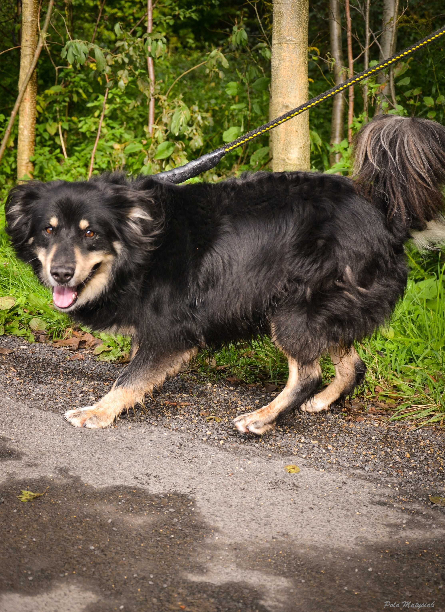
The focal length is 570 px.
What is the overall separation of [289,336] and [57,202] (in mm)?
1483

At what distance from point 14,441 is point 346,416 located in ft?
6.23

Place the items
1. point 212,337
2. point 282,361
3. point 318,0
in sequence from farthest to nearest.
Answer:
point 318,0, point 282,361, point 212,337

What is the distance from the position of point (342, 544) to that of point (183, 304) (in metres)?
1.56

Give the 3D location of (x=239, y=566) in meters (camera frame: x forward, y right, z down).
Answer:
(2.05, 0.06, 0.94)

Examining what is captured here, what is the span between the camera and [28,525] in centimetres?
222

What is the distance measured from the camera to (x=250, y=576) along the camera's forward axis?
200 centimetres

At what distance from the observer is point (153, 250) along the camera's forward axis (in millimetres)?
3211

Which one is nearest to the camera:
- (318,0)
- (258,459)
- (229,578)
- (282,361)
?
(229,578)

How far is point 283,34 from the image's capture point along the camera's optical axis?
4.62 metres

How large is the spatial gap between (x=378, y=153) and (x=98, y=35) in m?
7.08

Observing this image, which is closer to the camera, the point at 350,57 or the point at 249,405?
the point at 249,405

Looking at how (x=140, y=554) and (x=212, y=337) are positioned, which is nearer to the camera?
(x=140, y=554)

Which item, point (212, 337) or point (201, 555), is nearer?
point (201, 555)

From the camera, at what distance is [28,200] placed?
10.6 feet

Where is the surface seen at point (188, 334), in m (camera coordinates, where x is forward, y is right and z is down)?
(3.29, -0.20, 0.16)

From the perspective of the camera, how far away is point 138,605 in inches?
72.5

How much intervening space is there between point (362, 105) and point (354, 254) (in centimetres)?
518

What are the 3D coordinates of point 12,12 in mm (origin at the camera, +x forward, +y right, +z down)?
(7410, -2750, -3837)

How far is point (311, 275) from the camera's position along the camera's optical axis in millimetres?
3082

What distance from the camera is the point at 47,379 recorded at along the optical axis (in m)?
3.76

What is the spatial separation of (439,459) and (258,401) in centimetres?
113

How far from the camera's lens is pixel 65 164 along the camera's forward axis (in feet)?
22.3
